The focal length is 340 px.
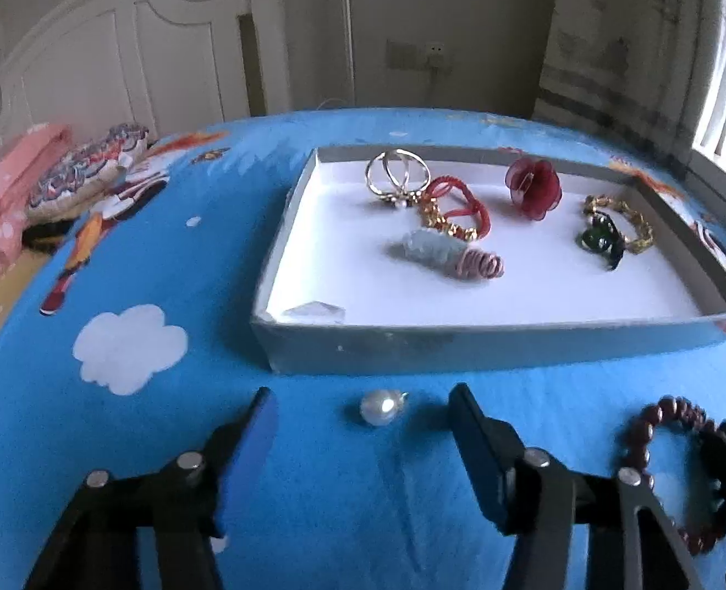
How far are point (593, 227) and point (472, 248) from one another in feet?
0.368

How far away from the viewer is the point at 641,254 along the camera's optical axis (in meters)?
0.189

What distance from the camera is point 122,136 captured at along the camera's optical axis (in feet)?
1.890

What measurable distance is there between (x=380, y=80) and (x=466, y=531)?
0.956 m

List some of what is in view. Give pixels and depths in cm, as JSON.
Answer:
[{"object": "pearl", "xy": [379, 408], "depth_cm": 11.6}]

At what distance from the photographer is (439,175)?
0.798 feet

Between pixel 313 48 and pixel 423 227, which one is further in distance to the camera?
pixel 313 48

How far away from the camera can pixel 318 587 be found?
0.257ft

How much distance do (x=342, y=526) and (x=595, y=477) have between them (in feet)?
0.265

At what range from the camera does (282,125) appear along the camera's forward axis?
0.377 meters

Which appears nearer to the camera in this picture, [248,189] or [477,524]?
[477,524]

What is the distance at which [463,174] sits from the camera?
0.794 feet

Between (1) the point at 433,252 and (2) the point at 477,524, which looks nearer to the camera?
(2) the point at 477,524

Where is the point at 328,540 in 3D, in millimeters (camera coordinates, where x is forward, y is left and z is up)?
(91, 11, -81)

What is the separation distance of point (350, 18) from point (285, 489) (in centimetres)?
90.8

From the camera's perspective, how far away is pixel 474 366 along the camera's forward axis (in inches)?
5.16

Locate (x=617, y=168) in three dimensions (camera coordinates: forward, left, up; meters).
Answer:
(0.324, -0.327, 0.168)

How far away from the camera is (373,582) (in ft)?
0.261
